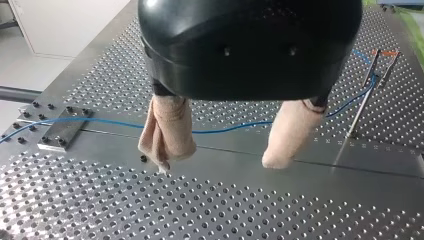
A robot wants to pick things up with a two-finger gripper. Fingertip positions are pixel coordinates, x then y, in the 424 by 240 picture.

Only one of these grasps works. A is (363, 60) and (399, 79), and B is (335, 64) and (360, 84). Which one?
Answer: A

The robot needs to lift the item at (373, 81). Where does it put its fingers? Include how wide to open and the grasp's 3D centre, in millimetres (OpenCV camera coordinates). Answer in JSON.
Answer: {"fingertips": [[360, 60], [400, 79]], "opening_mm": 63, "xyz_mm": [239, -87, 443]}

